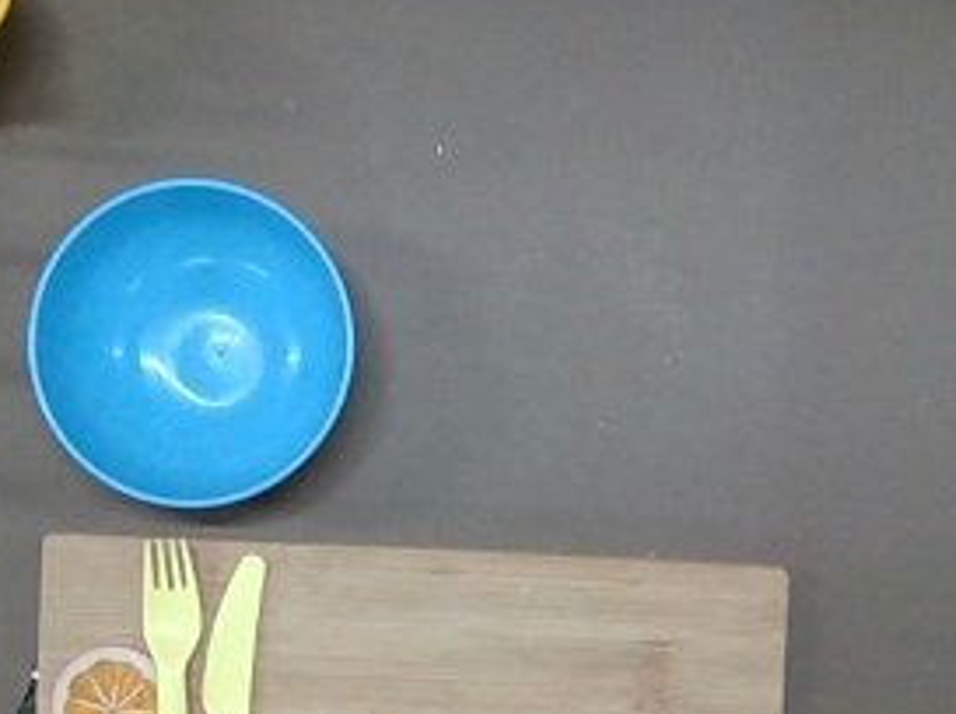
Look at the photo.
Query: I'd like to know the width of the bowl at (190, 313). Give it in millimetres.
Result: That'd be about 133 millimetres.
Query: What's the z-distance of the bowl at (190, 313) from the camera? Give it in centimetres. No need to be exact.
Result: It's about 59 centimetres away.
